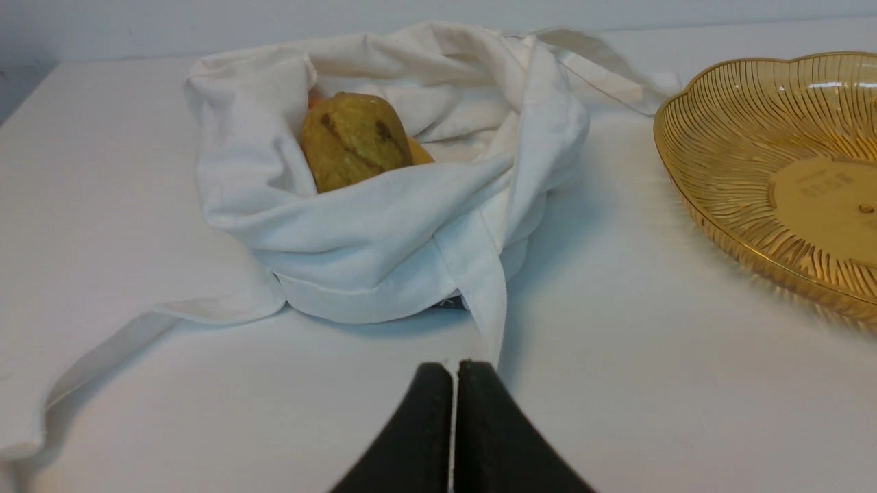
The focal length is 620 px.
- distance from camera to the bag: 9.8 inches
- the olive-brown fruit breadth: 1.7 inches
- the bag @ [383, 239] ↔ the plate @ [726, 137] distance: 10.3 inches
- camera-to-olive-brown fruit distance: 10.1 inches
